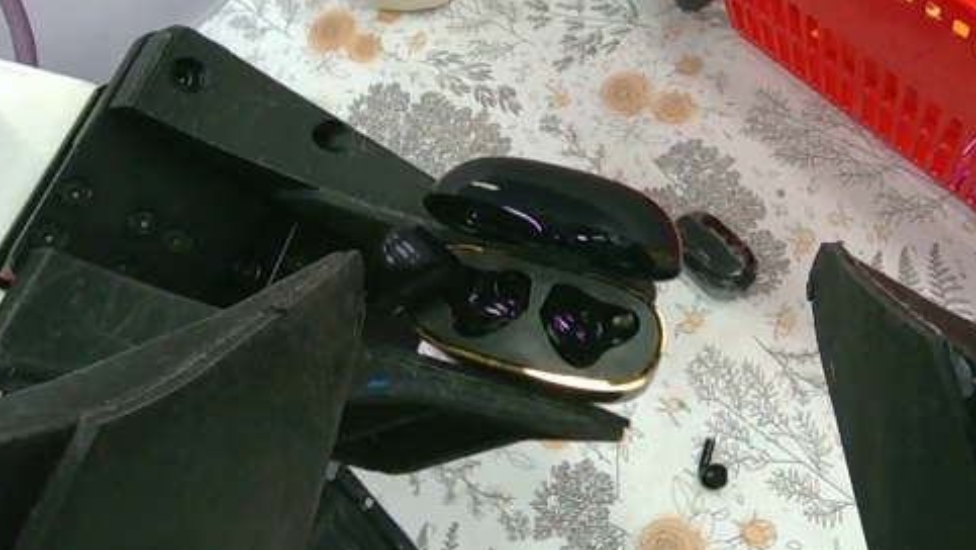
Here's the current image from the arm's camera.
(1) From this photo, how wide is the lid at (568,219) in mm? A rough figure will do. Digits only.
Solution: 20
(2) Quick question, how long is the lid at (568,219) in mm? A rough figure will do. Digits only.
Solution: 50
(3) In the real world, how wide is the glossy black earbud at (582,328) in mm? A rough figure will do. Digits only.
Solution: 16
